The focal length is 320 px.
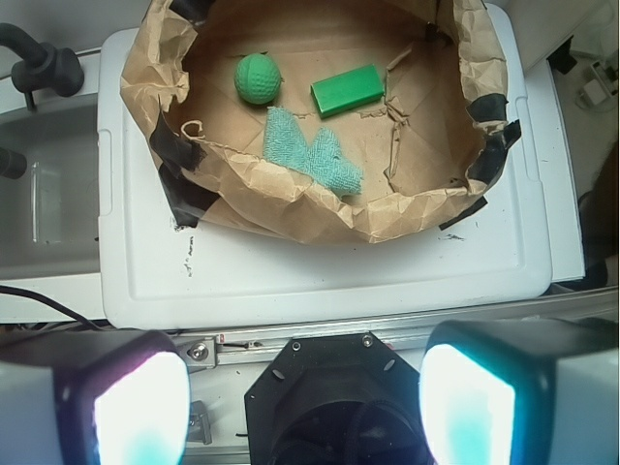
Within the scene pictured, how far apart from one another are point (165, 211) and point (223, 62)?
165 mm

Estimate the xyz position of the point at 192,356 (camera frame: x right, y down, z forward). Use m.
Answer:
(-0.106, 0.124, 0.326)

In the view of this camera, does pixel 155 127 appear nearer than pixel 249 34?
Yes

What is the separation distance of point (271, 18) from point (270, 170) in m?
0.213

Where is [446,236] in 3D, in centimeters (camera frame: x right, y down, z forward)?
(15.7, 0.0, 32.8)

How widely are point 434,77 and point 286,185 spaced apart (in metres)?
0.227

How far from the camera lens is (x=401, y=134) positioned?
316 millimetres

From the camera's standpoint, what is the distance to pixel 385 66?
1.051 ft

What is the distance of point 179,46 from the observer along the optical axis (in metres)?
0.217

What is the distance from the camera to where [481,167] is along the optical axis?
21.1 cm

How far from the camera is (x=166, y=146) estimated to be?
20.1cm

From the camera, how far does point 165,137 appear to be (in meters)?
0.200

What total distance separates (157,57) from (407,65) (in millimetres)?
242

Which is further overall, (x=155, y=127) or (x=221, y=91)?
(x=221, y=91)

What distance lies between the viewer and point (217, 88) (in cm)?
31.8

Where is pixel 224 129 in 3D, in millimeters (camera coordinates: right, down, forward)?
(-70, -107, 315)

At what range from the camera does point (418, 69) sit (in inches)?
12.47

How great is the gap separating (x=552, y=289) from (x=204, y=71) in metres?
0.438

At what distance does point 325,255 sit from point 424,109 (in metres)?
0.177

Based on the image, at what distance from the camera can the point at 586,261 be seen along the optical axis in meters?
0.330
